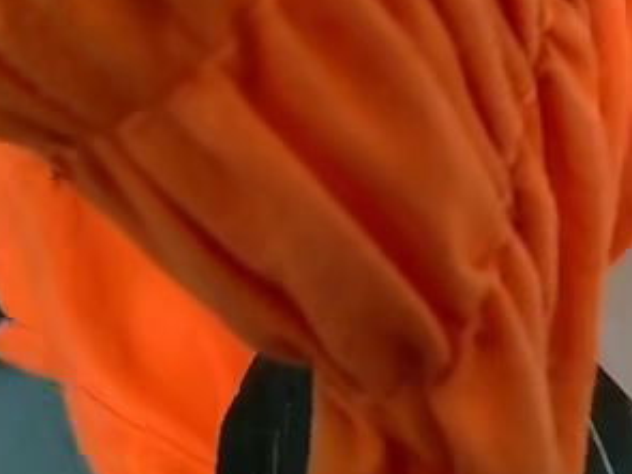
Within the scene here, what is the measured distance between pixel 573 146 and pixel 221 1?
1.21 inches

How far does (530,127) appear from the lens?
0.066m

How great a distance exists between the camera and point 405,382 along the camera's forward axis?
6.4 cm

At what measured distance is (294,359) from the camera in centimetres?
6.8

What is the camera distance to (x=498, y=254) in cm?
6.3

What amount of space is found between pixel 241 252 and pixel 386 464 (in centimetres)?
2.0

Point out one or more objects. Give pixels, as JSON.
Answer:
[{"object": "pinched fabric", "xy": [373, 129]}]

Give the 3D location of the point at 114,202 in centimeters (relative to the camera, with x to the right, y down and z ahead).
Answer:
(-1.6, -0.3, 6.9)

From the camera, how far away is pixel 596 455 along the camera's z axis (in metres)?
0.065

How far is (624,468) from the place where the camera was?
6.4 cm

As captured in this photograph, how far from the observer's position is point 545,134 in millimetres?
67

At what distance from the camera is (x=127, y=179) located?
0.222 feet

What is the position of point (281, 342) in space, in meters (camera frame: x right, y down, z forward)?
(-0.003, 0.008, 0.067)
